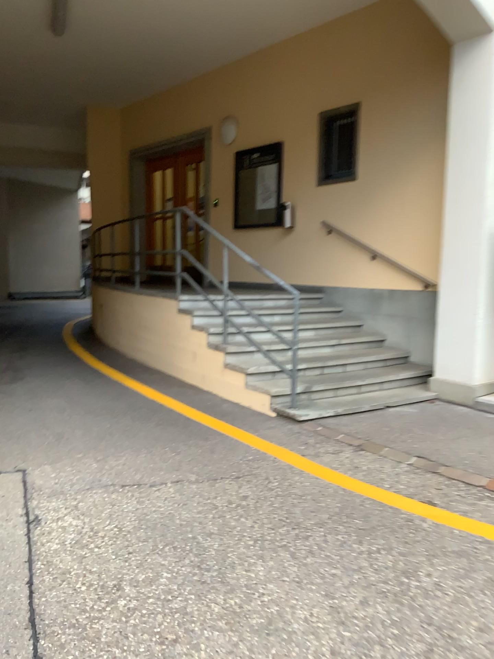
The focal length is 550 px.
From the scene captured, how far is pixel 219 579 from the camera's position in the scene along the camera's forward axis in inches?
91.0

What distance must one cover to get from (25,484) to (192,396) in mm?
2017

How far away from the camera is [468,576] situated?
94.1 inches

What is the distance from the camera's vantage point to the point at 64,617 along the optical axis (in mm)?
2053

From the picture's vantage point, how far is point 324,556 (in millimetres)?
2514

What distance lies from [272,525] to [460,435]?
6.64 ft

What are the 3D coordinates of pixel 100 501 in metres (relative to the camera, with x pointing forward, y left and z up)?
(2.91, 0.78, -0.96)

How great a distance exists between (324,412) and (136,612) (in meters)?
2.67

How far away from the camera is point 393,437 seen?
408 cm

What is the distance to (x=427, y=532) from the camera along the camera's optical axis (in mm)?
2740

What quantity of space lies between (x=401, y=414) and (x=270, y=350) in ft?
4.06

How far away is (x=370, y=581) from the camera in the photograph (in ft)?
7.64

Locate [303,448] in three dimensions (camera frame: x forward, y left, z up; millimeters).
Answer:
(3857, -408, -888)

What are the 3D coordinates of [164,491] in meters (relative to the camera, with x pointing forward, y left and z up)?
(3.08, 0.46, -0.96)

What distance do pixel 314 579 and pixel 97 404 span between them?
276 centimetres

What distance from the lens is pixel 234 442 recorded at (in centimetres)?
389

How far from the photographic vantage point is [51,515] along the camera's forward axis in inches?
108
